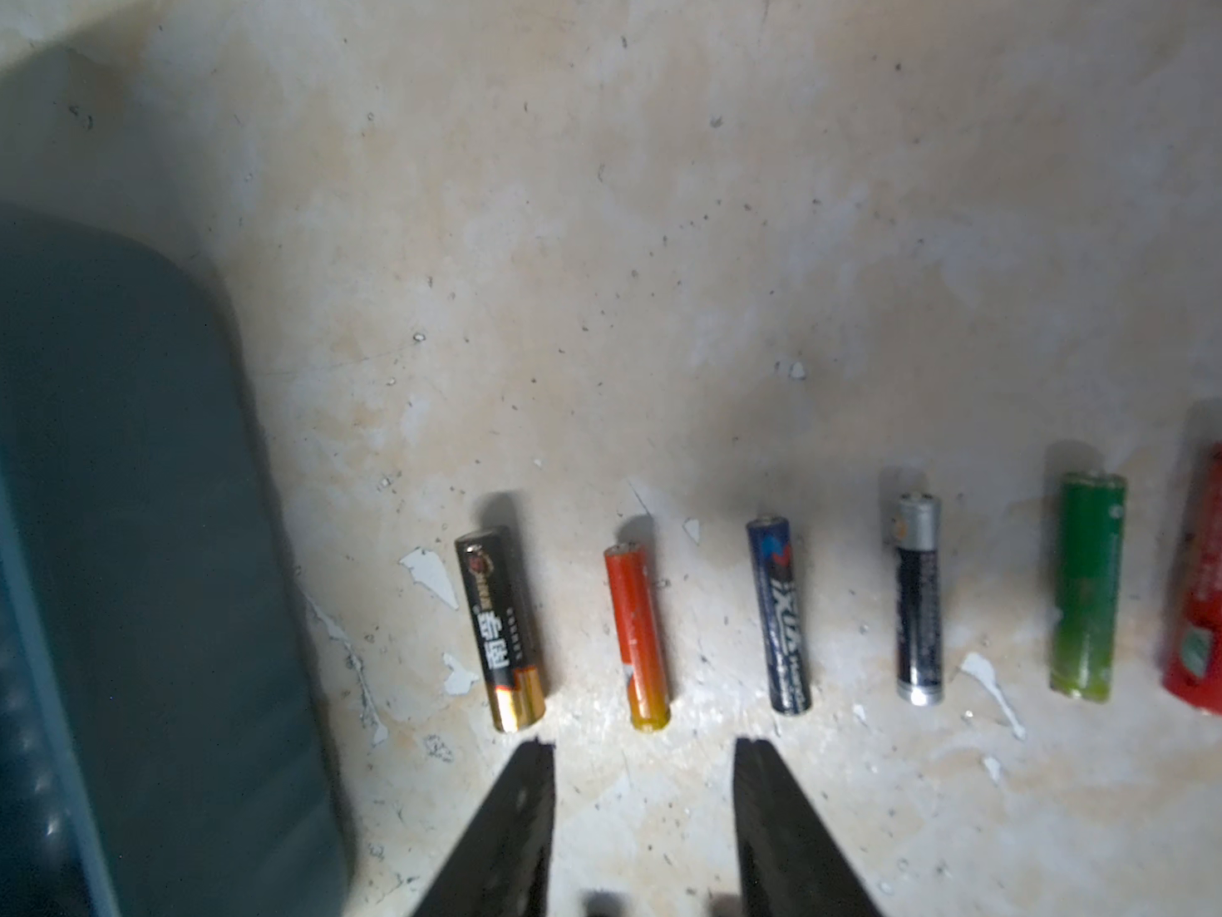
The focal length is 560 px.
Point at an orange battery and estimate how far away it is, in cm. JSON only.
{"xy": [627, 557], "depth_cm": 13.6}
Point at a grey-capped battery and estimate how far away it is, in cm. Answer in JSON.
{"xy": [920, 650], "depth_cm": 12.0}
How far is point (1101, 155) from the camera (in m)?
0.110
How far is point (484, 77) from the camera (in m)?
0.141
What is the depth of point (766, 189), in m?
0.127
